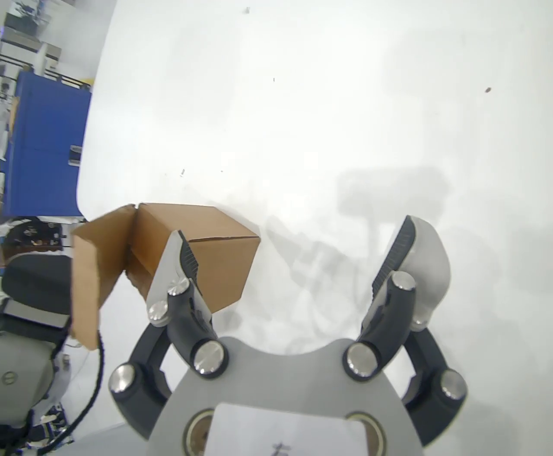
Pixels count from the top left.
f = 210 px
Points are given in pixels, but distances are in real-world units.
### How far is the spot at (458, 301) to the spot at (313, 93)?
About 193 mm apart.

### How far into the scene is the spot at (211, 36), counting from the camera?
253 mm.

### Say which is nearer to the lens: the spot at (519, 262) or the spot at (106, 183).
The spot at (519, 262) is the nearer one.

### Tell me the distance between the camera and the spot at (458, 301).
It's about 130 mm away.

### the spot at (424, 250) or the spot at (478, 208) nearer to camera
The spot at (424, 250) is closer.

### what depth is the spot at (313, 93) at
The depth is 182 mm.

